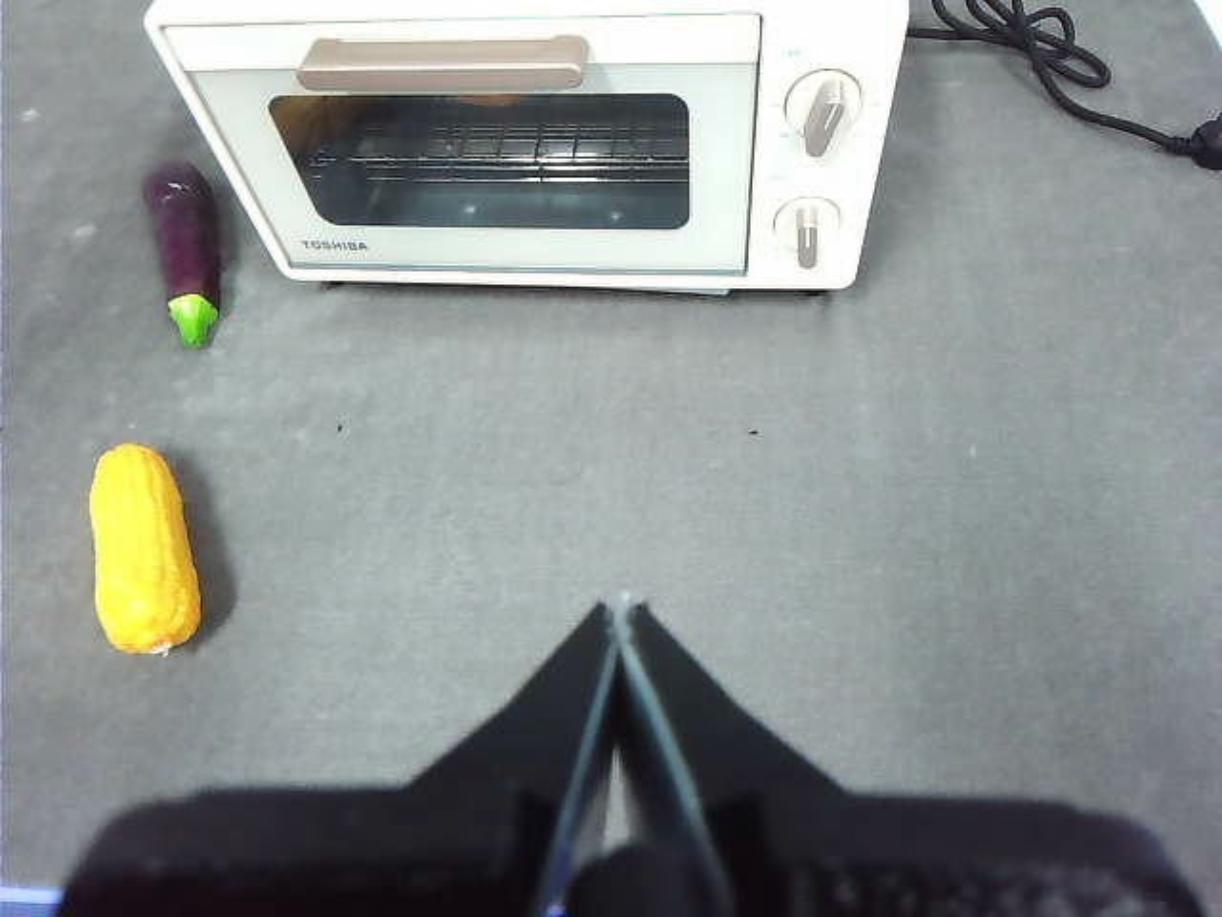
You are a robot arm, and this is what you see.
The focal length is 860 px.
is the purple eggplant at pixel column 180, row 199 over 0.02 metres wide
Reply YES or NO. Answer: YES
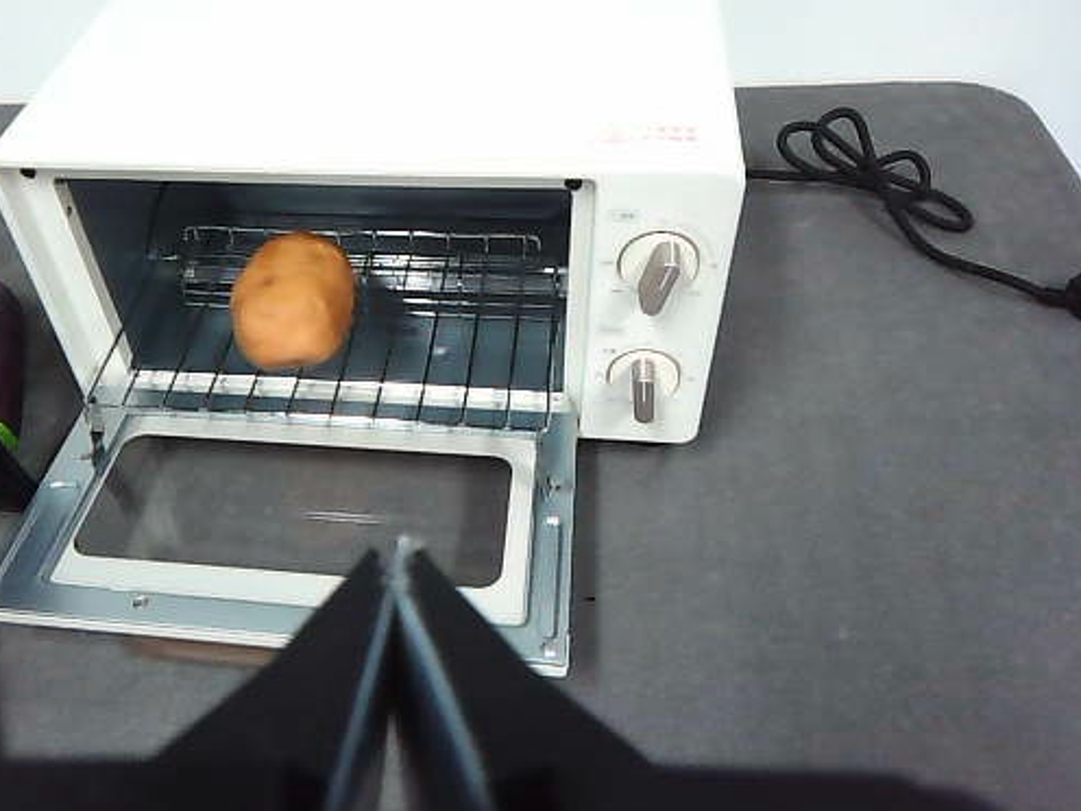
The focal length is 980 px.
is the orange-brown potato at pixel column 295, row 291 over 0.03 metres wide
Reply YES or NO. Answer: YES
